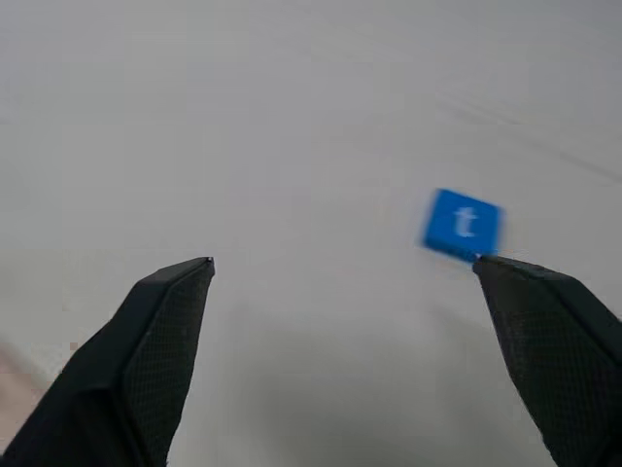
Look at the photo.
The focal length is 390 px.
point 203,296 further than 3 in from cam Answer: yes
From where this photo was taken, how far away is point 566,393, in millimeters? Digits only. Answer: 67
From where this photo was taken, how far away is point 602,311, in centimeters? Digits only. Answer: 6.8
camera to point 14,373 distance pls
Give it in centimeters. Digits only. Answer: 13.7
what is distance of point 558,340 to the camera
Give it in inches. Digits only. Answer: 2.7
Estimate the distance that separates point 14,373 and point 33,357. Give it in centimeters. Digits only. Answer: 0.7
